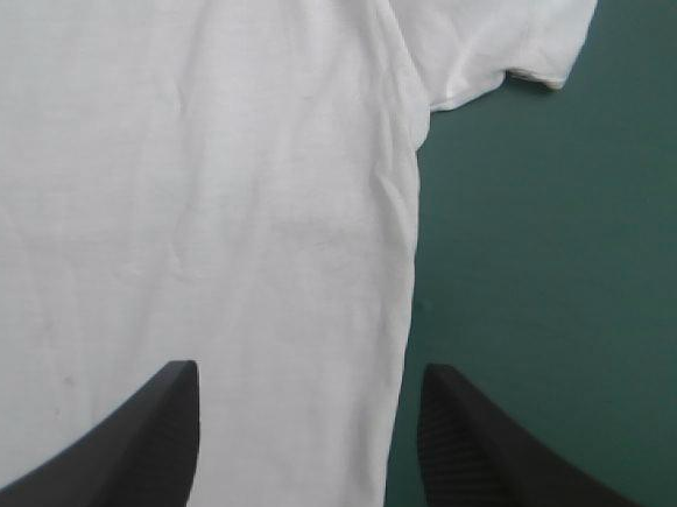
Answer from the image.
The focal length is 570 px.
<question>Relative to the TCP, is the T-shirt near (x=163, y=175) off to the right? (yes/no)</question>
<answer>No</answer>
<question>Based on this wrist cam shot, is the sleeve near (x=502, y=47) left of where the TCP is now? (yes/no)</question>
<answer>No</answer>
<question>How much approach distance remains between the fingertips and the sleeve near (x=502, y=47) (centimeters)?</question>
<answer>Still 16 cm.</answer>
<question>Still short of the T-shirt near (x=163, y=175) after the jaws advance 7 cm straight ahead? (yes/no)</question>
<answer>Yes</answer>
